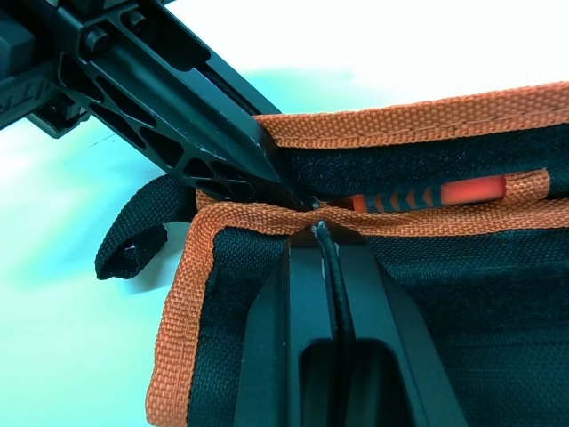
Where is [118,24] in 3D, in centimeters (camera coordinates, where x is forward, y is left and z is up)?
(8.9, 4.2, 4.7)

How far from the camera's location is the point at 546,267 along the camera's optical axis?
0.083 m

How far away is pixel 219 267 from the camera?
99 millimetres

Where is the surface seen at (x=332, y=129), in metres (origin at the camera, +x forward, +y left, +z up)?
(0.094, -0.013, 0.021)

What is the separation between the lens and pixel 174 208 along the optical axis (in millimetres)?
105

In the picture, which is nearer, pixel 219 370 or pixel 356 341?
pixel 356 341

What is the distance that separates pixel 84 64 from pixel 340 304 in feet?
0.276

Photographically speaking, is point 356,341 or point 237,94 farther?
point 237,94

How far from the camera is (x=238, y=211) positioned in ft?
0.338

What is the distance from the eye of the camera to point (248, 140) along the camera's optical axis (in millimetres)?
93

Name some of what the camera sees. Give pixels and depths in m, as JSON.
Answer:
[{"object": "black strap", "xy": [142, 235], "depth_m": 0.108}]

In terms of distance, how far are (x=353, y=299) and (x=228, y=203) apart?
0.176 ft

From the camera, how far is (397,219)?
10.1cm

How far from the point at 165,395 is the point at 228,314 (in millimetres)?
23

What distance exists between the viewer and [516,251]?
88 mm

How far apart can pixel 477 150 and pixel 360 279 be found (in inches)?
1.85

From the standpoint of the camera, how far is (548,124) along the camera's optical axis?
8.0 centimetres
